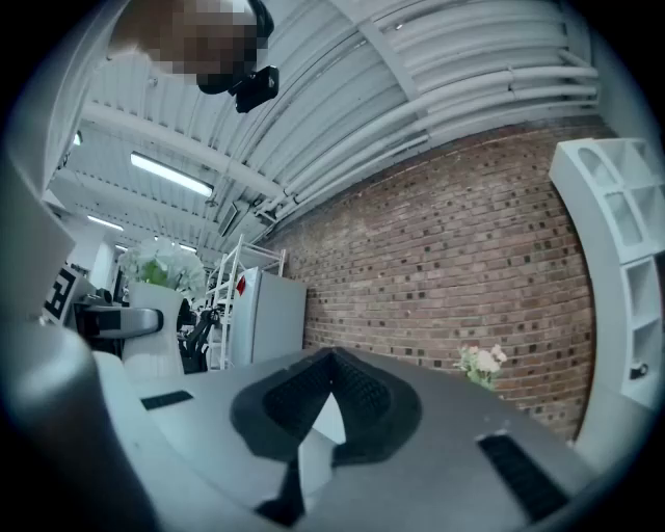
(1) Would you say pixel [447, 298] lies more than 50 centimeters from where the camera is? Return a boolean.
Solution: true
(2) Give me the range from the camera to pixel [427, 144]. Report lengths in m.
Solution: 1.081 meters
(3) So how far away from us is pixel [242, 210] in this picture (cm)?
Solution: 218.4 centimeters
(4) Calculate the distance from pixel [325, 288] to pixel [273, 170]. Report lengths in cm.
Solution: 166.2 centimeters
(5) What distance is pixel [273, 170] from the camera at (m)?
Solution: 1.807 meters
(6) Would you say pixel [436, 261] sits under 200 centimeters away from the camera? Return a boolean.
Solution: true
